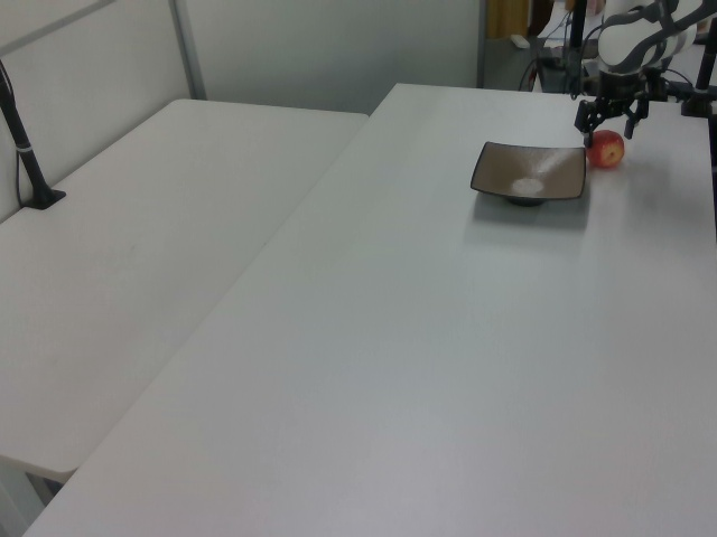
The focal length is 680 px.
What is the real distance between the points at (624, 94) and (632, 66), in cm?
18.1
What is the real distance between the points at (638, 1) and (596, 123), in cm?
25.7
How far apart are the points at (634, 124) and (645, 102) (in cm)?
5.1
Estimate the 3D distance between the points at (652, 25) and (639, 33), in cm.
2.7
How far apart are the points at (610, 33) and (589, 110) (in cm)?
22.8
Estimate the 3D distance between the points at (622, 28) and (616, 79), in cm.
19.0
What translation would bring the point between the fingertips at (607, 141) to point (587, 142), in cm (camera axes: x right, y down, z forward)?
-4.9, 0.6, -1.9
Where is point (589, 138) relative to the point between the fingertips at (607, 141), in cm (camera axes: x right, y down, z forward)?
-4.7, -0.2, -2.6
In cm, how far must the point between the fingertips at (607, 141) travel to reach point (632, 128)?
5.5
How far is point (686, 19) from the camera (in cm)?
105.9
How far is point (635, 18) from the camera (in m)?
1.13
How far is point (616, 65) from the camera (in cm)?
118.8
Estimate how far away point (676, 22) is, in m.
1.07
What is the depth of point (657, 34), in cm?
110.6
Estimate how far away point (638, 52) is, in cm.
114.9
